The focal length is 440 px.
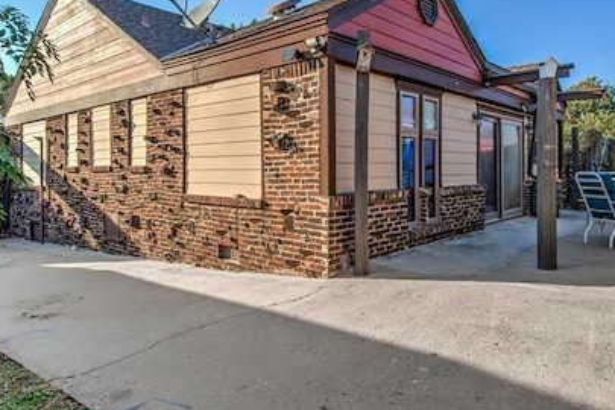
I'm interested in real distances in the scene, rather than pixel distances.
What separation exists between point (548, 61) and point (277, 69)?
3.45m

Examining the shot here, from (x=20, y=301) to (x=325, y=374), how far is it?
4.57m

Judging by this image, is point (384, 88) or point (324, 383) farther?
point (384, 88)

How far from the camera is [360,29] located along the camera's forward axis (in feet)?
17.9

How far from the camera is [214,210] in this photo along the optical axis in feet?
23.0

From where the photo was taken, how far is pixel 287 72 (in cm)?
566

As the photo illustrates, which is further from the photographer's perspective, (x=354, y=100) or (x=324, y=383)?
(x=354, y=100)

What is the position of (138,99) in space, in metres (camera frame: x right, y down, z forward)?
(-3.25, -2.07, 8.60)

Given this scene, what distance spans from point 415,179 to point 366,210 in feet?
5.78

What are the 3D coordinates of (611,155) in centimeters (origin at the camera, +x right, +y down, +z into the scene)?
(895, -147, 1251)

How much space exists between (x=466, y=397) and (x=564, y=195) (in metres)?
11.7

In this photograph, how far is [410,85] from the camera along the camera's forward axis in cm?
662

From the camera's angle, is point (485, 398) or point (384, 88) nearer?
point (485, 398)

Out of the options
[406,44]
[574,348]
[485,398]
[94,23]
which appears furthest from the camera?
[94,23]

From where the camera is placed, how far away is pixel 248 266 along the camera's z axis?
255 inches

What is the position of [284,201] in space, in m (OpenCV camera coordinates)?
(-0.29, -0.07, 5.83)

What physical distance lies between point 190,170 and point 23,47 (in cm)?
409

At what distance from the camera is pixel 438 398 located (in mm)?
2611

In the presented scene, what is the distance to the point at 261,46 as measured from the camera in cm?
595

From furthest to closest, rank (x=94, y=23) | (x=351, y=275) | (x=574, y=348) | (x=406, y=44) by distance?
1. (x=94, y=23)
2. (x=406, y=44)
3. (x=351, y=275)
4. (x=574, y=348)

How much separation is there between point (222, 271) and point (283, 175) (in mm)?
1939

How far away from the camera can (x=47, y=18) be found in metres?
11.1

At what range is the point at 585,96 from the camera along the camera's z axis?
803 cm
